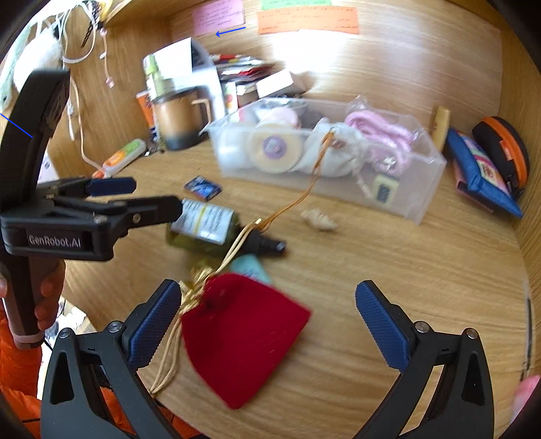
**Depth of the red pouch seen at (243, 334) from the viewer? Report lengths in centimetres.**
Around 11.3 cm

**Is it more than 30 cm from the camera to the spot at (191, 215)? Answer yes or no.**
No

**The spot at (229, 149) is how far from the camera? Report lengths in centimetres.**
Around 23.2 cm

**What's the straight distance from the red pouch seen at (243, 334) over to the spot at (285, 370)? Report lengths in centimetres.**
Around 3.6 cm

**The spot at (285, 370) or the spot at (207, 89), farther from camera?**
The spot at (207, 89)

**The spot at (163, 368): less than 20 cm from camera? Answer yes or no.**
Yes

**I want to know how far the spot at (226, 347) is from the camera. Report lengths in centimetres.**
Around 10.9 cm

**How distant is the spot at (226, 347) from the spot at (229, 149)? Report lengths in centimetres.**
Around 20.5 cm

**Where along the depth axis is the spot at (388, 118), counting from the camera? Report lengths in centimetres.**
Around 24.5 cm

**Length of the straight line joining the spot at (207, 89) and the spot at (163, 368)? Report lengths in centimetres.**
Around 42.1 cm

